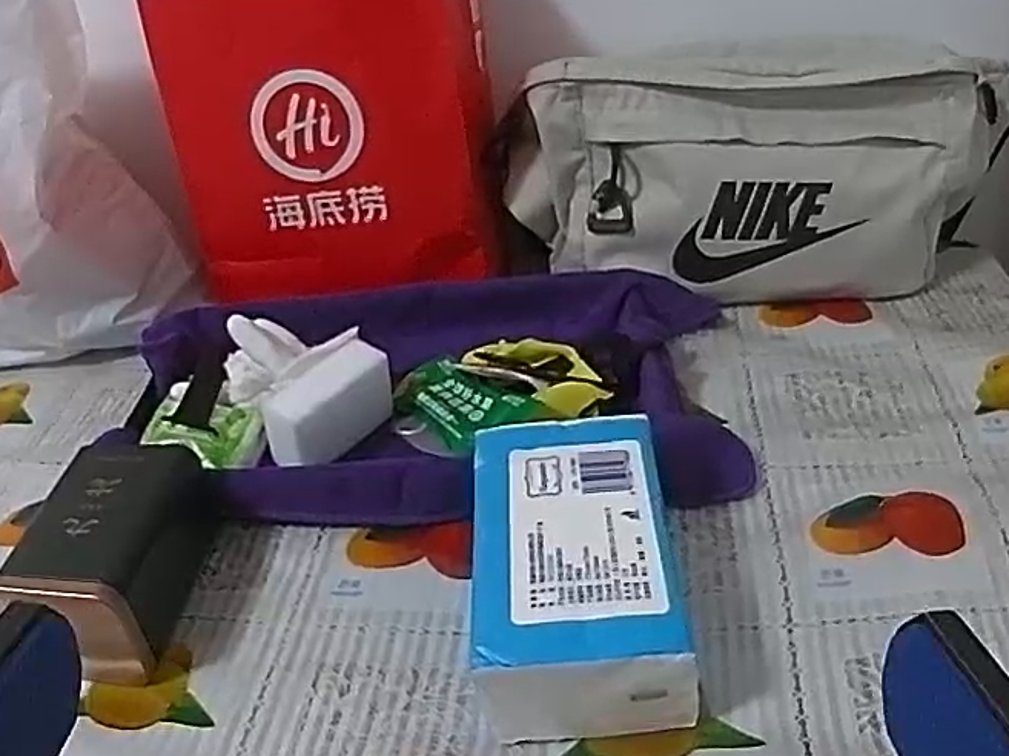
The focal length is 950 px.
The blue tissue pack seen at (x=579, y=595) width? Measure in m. About 0.087 metres, judging by the image.
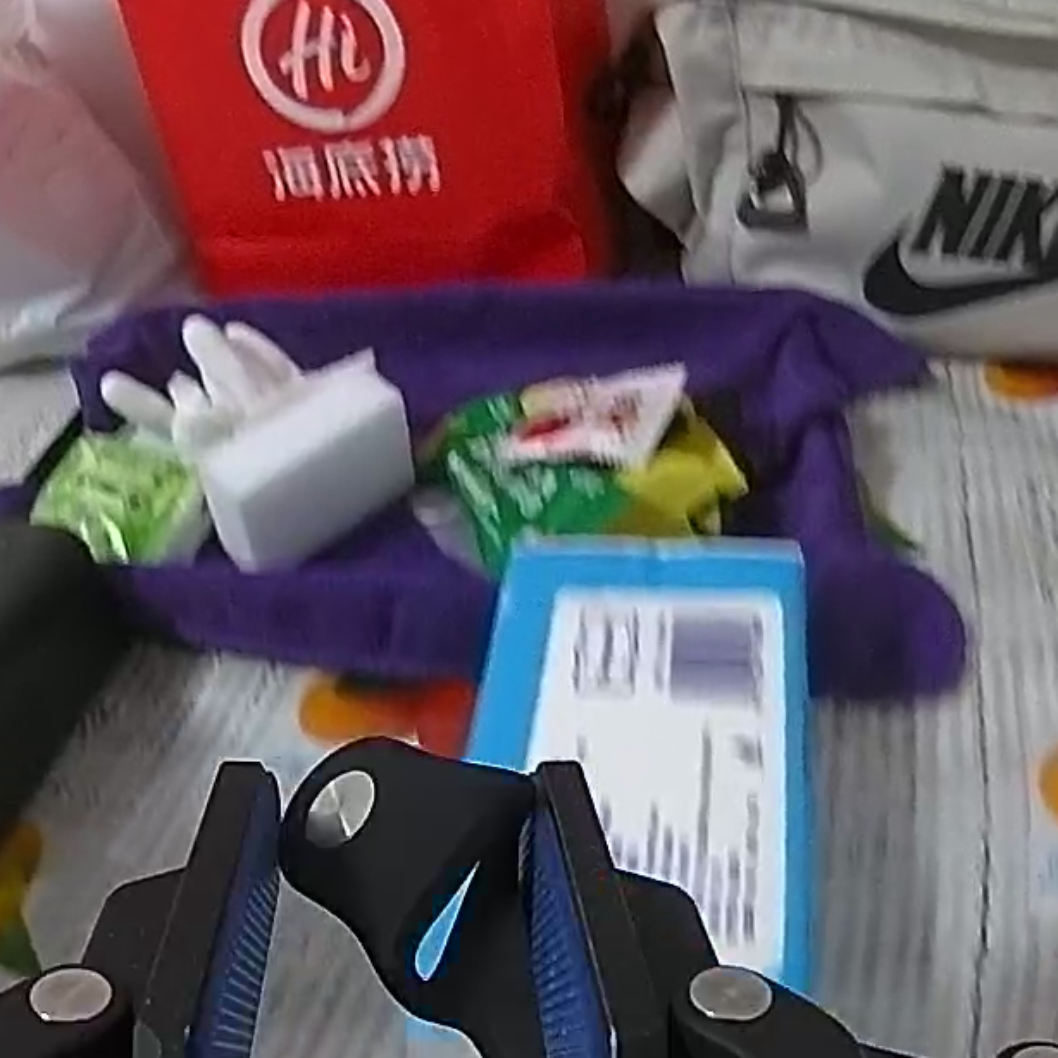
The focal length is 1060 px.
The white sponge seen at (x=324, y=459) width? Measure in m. About 0.058 metres, judging by the image.
